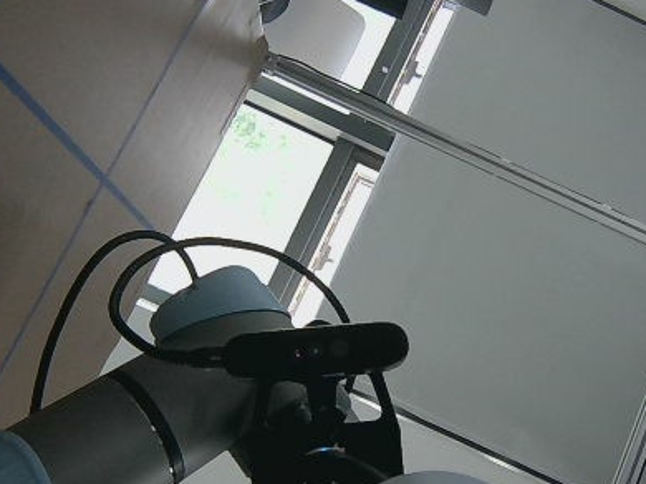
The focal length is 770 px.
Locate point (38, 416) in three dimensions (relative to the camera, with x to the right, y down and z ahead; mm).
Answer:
(-167, 104, 468)

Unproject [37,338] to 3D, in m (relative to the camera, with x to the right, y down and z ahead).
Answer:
(-0.363, 0.125, 1.019)

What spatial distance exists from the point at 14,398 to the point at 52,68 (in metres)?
0.47

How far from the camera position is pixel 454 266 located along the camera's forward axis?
221.7cm

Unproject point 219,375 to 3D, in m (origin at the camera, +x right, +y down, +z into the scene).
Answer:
(-0.064, 0.083, 0.484)

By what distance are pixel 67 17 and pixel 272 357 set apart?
47.9cm

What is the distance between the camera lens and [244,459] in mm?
472

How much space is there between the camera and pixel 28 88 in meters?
0.74

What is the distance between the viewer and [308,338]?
41.1 cm

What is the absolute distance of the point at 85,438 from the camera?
450 mm

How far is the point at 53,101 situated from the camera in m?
0.80

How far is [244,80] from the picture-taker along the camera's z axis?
137.1cm

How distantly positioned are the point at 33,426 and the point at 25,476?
0.03 meters

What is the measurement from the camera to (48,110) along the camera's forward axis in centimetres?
79.6

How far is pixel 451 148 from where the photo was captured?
1.48 m
